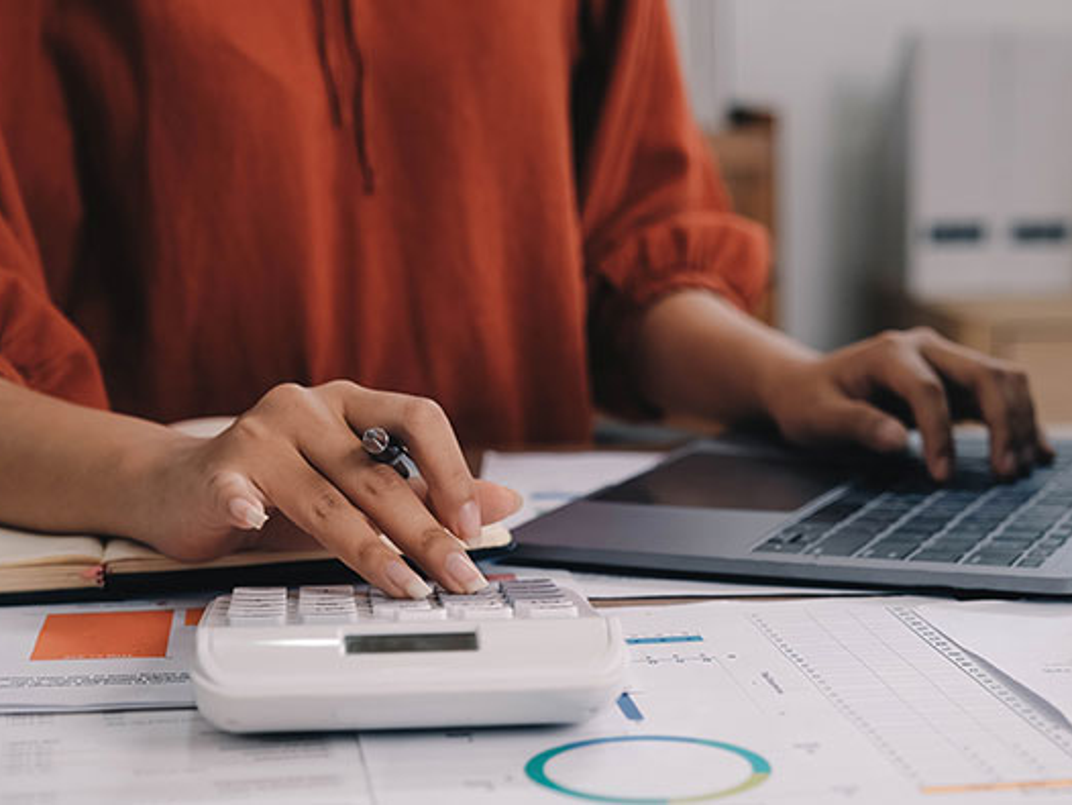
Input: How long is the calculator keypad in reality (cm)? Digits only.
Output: 12.2
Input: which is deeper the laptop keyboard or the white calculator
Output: laptop keyboard
